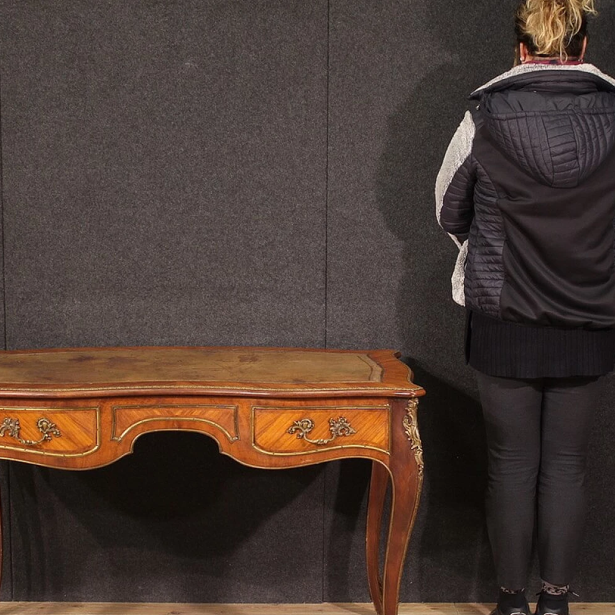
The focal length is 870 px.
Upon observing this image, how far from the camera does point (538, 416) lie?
2349 millimetres

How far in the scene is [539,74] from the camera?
2.16 metres

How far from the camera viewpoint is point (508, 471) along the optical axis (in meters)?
2.36

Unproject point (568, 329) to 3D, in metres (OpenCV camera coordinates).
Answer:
(0.66, 0.06, 2.24)

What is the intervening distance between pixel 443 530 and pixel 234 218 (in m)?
1.16

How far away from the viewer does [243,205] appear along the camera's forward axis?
2593 millimetres

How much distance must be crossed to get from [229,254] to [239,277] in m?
0.07

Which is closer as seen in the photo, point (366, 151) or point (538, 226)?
point (538, 226)

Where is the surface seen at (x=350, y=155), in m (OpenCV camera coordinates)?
(0.13, -0.45, 2.59)

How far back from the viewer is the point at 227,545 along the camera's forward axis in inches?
105

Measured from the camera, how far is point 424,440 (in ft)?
8.83

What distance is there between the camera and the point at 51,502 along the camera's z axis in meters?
2.63

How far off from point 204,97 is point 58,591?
1.57 m

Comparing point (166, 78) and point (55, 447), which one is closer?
point (55, 447)

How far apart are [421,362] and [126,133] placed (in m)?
1.12

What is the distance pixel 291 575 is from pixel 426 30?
1.69m

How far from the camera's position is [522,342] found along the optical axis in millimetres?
2245

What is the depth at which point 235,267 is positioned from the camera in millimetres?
2607

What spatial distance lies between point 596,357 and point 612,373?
1.53 feet

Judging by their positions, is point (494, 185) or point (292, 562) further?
point (292, 562)

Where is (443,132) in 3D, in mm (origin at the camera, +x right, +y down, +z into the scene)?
(401, -517, 2597)
